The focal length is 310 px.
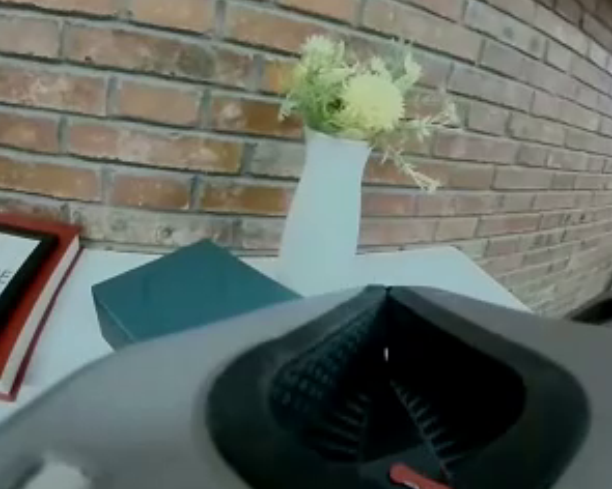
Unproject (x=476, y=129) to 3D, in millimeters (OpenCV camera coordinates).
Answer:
(311, -199, 491)

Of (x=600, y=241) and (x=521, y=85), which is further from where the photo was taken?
(x=600, y=241)

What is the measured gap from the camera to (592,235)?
85.5 cm

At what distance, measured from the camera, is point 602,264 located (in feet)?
3.358

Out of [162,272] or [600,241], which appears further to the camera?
[600,241]

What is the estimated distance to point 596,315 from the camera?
0.723 ft

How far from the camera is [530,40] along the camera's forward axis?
410 mm

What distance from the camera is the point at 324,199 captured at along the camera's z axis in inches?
13.17

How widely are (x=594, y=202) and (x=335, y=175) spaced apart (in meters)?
0.992

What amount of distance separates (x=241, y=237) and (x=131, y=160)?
0.619 feet

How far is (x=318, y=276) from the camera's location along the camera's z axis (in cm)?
37.4

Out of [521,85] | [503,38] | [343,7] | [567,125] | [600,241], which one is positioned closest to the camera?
[343,7]

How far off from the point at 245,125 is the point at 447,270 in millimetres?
422

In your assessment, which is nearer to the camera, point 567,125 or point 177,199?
point 177,199

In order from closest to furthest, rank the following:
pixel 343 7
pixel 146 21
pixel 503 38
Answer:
1. pixel 146 21
2. pixel 343 7
3. pixel 503 38

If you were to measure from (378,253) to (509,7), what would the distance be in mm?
525

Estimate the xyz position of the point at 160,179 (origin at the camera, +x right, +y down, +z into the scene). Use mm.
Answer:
(-198, -78, 417)

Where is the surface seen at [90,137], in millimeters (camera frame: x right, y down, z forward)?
(-283, -116, 366)

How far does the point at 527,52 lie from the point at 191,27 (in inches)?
23.53

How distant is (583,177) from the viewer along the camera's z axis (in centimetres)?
67.3

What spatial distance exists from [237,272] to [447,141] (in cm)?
40.0

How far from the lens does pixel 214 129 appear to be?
39.5 centimetres

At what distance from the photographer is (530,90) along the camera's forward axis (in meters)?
0.473
